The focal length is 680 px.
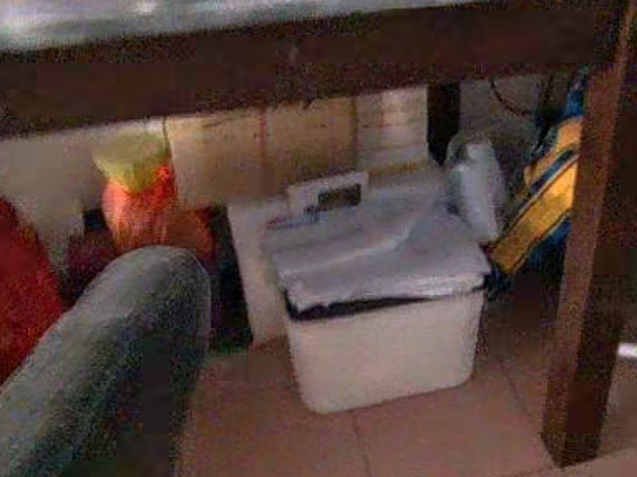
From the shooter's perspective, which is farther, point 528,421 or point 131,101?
point 528,421

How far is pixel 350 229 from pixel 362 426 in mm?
335

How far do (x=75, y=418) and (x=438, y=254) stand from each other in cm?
102.8

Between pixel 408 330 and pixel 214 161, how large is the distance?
0.420 m

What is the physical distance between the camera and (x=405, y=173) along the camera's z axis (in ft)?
4.031

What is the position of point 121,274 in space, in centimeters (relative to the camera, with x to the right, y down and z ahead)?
(-2.6, 0.5, 9.1)

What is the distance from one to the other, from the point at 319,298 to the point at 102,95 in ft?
1.723

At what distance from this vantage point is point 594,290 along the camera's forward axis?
782 millimetres

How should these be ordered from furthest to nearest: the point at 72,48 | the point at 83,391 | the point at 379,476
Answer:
the point at 379,476 → the point at 72,48 → the point at 83,391

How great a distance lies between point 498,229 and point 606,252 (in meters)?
0.443

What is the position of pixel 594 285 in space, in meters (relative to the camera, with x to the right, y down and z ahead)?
(0.331, 0.057, 0.777)

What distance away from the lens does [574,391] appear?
2.882 ft

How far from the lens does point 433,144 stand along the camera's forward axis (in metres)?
1.315

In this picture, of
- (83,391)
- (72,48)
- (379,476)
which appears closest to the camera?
(83,391)

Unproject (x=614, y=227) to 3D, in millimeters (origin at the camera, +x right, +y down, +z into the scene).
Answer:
(335, -12, 732)

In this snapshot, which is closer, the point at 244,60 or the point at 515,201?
the point at 244,60

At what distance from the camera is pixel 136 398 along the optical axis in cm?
7.5

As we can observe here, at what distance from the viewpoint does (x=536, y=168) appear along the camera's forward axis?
1.140 meters

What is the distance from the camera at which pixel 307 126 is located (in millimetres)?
1124

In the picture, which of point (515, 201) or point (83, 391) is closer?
point (83, 391)

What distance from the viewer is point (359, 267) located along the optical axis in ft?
3.475

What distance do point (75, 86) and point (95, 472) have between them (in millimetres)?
531

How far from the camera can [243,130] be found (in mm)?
1102
